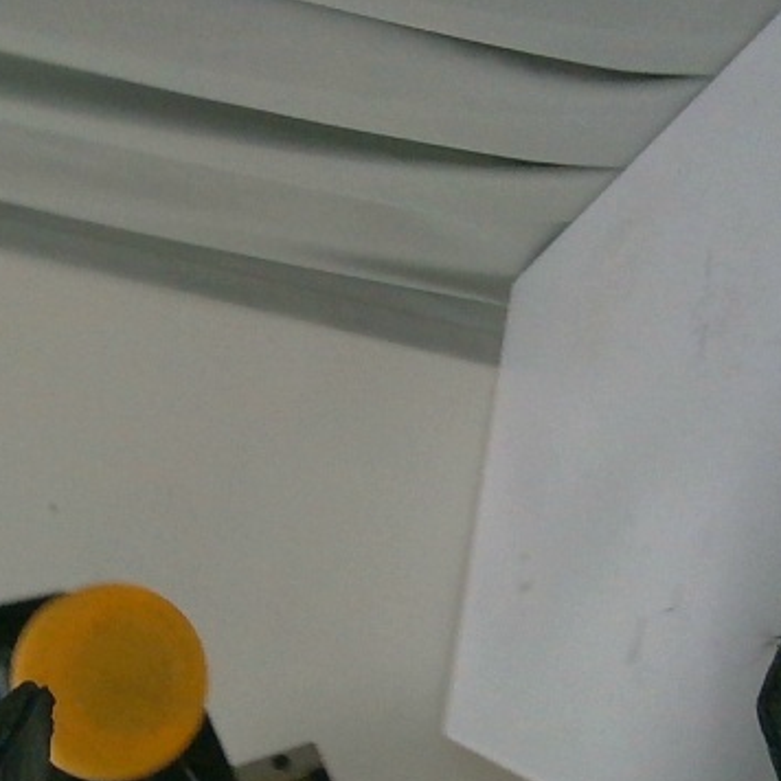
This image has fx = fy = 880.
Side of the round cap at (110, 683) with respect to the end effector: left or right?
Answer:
Left, I think.
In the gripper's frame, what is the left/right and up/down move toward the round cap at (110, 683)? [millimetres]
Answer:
You'd move 48 millimetres left and 58 millimetres down.
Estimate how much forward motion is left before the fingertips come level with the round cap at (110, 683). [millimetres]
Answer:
Close to 63 millimetres.
